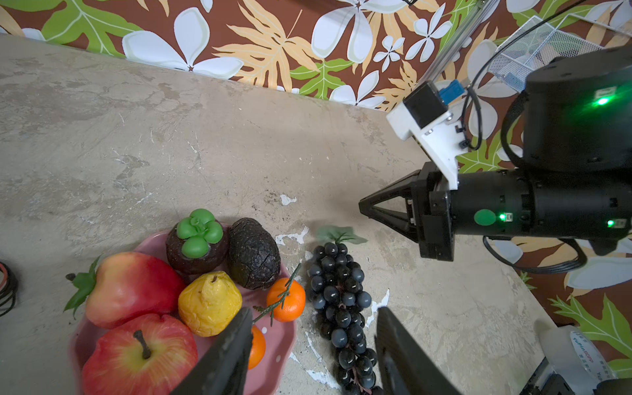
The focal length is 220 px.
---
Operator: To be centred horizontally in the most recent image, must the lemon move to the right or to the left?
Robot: right
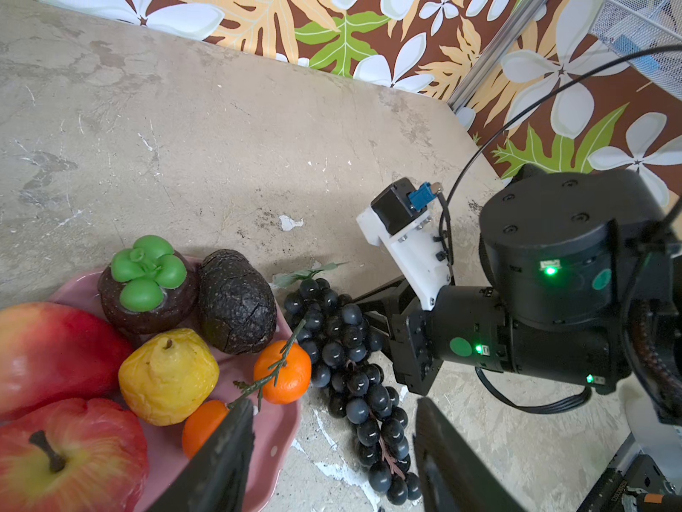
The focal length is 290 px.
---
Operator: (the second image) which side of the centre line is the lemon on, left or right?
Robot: left
